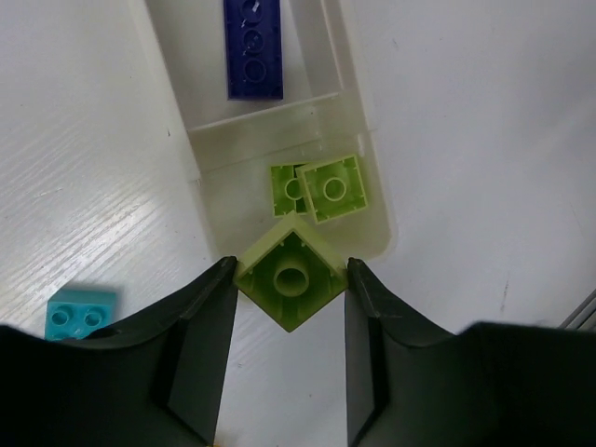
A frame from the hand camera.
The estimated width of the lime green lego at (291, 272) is 0.036 meters.
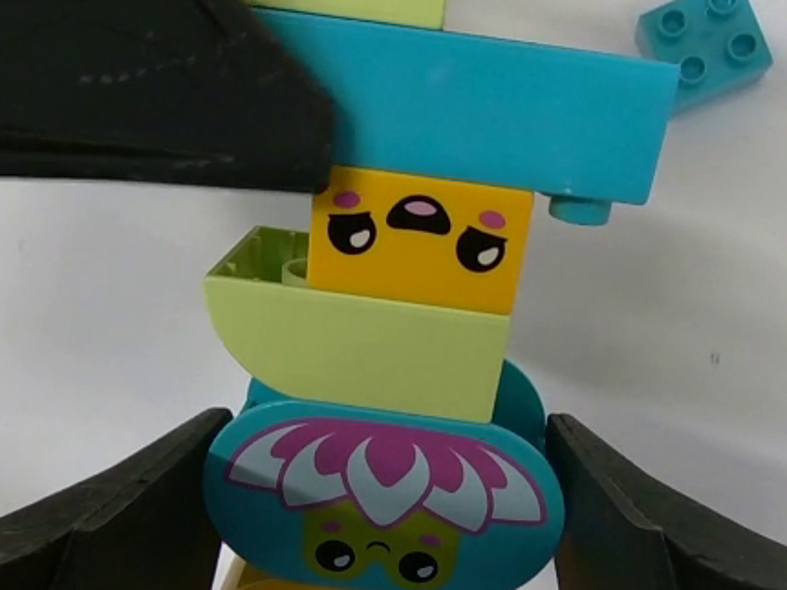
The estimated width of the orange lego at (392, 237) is 0.018 meters.
